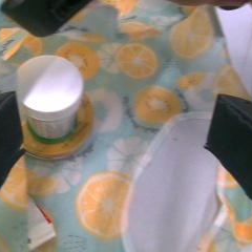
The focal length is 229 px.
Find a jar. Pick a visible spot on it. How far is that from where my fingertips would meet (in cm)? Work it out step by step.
Where the fingertips would meet: pixel (109, 116), depth ≈ 10.8 cm
Jar: pixel (50, 97), depth ≈ 13.1 cm
Ahead = object depth - fingertip depth = 13.1 - 10.8 = 2.3 cm
Right of the fingertips ≈ -3.3 cm
Down from the fingertips ≈ -1.2 cm
Straight-line distance = √(ahead² + right² + down²) = √(2.3² + (-3.3)² + (-1.2)²) = 4.2 cm
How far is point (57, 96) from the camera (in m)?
0.13
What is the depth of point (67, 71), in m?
0.14
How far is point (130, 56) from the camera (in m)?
0.25
